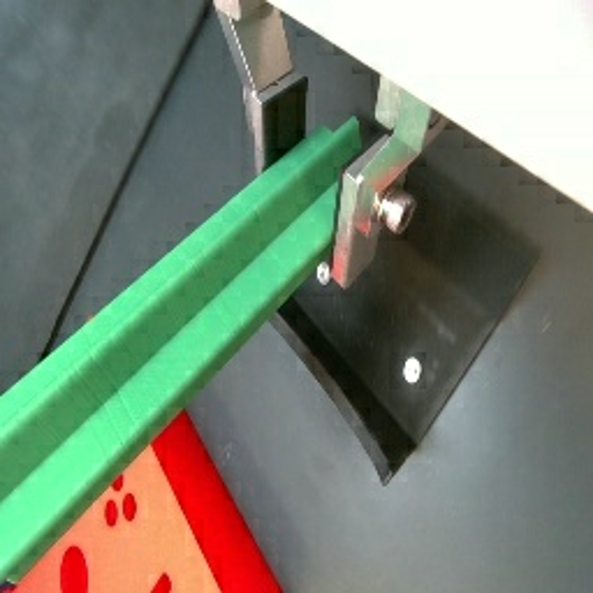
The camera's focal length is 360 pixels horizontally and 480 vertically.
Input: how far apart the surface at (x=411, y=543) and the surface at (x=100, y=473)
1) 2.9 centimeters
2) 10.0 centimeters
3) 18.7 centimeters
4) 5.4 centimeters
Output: 3)
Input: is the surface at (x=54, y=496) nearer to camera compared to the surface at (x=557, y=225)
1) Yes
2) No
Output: 1)
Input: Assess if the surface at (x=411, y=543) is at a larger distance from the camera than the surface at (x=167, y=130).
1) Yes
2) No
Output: 2)
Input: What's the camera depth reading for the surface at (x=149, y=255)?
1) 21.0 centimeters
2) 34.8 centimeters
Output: 2)
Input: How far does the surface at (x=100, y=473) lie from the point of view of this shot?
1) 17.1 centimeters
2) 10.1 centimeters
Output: 2)
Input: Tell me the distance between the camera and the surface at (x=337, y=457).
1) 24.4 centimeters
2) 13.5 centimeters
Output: 1)
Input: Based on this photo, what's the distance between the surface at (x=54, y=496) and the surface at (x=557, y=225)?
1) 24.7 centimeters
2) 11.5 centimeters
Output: 1)
